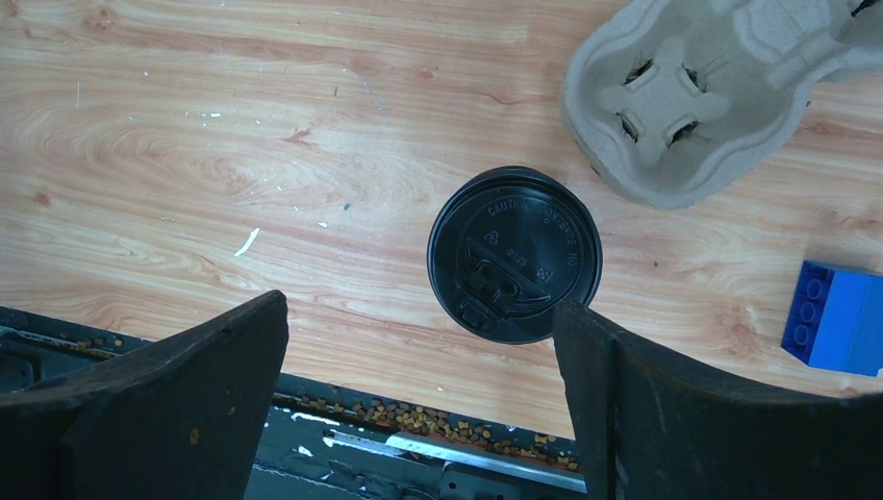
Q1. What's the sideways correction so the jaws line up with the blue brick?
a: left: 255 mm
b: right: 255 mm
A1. b: right: 255 mm

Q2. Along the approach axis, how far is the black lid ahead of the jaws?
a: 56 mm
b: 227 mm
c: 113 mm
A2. a: 56 mm

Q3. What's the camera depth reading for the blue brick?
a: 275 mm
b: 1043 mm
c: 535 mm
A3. a: 275 mm

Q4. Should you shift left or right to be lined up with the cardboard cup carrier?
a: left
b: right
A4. b: right

